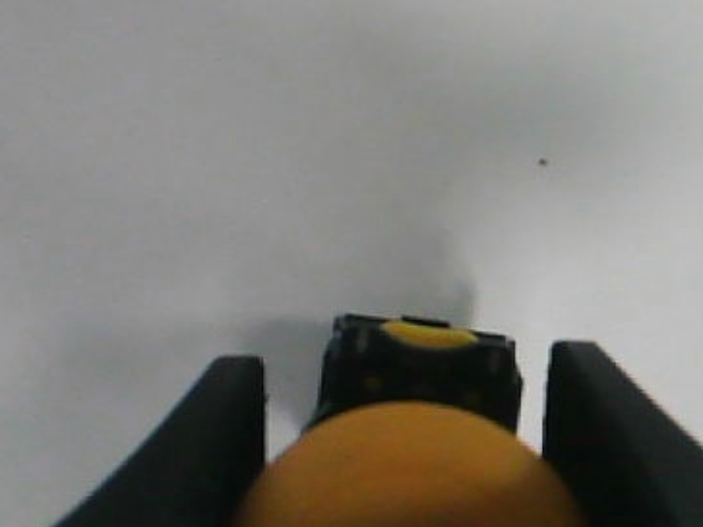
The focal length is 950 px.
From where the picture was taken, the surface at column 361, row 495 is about 9.5 cm away.
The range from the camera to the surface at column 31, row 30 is 18.5 cm.
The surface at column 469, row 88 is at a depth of 18.0 cm.
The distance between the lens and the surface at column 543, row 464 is 10.2 cm.
